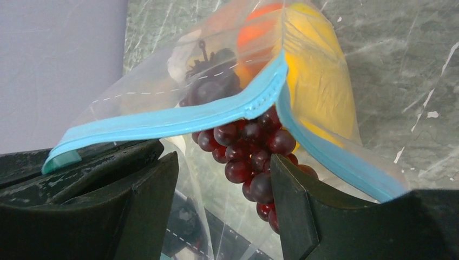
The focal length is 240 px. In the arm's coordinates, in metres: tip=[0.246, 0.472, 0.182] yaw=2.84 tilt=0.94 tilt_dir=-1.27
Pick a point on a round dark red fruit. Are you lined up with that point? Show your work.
Round dark red fruit: at (260, 185)
Going straight down, the gripper lands at: (256, 148)
Offset right in the picture ~ 0.016 m
Offset up in the picture ~ -0.019 m
Picture right, in the arm's axes = (cos(yaw), sin(yaw)) = (cos(2.84), sin(2.84)) = (-0.955, 0.297)
Picture up, in the arm's axes = (-sin(yaw), cos(yaw)) = (-0.297, -0.955)
Move = offset right * picture right + offset up * picture up = 0.016 * (-0.955, 0.297) + (-0.019) * (-0.297, -0.955) = (-0.010, 0.023) m
New position = tip + move = (0.246, 0.472) + (-0.010, 0.023) = (0.236, 0.495) m
Distance to move = sqrt((-0.010)**2 + 0.023**2) = 0.025 m
Lined up (within 0.02 m)? 0.025 >= 0.02, so no
